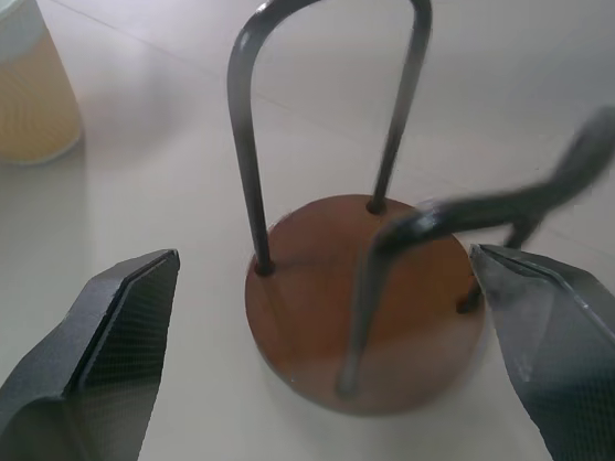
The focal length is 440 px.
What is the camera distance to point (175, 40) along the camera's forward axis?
1.112 ft

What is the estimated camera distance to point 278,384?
0.604ft

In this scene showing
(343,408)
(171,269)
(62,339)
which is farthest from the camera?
(343,408)

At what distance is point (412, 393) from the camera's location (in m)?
0.17

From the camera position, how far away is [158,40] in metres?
0.34

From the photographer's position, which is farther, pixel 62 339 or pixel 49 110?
pixel 49 110

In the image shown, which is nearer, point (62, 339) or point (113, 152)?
point (62, 339)

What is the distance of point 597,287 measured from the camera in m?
0.07

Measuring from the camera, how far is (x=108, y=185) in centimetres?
25.4

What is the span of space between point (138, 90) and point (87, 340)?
0.926ft

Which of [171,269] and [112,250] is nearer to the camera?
[171,269]

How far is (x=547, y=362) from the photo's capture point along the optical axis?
0.252ft

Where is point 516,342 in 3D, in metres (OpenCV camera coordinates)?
(0.040, 0.022, 0.086)

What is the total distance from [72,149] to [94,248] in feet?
0.27

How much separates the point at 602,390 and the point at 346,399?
0.12m

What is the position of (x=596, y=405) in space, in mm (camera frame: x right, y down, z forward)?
(43, 26, 67)

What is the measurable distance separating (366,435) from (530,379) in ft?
0.35

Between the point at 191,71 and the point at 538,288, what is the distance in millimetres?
297

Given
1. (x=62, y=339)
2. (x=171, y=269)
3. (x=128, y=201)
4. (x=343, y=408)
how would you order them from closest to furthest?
(x=62, y=339), (x=171, y=269), (x=343, y=408), (x=128, y=201)

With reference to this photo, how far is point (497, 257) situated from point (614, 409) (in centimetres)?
3.8

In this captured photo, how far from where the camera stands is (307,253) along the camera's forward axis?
8.30 inches

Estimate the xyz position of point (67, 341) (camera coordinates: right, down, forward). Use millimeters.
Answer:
(-35, 16, 62)

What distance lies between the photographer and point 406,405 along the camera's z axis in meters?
0.17
